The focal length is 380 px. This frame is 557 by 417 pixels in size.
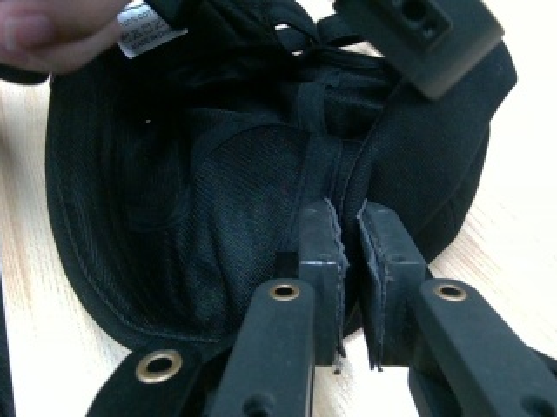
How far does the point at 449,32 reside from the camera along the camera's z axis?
0.070m

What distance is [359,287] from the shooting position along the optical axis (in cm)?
8.9

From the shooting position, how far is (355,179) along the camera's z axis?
0.098 m

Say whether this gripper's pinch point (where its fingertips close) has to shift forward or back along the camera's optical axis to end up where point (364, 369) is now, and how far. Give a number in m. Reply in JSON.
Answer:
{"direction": "forward", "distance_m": 0.018}

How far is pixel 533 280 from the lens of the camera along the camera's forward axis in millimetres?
144

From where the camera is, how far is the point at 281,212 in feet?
0.411

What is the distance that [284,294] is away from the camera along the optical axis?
6.9cm

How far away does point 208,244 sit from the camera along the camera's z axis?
13.3 cm

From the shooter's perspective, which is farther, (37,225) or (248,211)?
(37,225)

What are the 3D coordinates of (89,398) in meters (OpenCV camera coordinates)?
(-0.062, 0.063, 0.130)

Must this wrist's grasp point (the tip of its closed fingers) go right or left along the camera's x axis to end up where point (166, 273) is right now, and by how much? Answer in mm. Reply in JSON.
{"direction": "left", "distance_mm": 56}

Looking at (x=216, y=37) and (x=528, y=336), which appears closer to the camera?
(x=528, y=336)

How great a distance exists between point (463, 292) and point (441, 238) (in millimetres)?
74

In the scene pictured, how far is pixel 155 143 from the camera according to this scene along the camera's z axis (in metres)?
0.175

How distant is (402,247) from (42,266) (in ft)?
0.492

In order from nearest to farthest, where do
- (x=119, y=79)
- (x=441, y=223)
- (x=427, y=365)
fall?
(x=427, y=365)
(x=441, y=223)
(x=119, y=79)

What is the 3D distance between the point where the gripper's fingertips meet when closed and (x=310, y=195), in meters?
0.017

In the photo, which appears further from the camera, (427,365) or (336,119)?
(336,119)

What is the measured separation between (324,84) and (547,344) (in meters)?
0.151

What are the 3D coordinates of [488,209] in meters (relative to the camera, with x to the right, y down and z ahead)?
(0.096, 0.000, 0.165)

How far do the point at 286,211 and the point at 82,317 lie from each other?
0.089 metres

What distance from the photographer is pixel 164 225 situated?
0.471ft

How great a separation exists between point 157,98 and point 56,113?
5.7 centimetres

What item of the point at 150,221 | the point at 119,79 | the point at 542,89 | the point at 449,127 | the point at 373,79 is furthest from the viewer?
the point at 542,89

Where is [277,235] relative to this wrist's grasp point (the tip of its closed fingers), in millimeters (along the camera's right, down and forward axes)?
(-19, 2, 11)

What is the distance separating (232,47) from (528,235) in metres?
0.163

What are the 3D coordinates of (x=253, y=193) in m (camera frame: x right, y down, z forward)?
(-0.008, -0.005, 0.131)
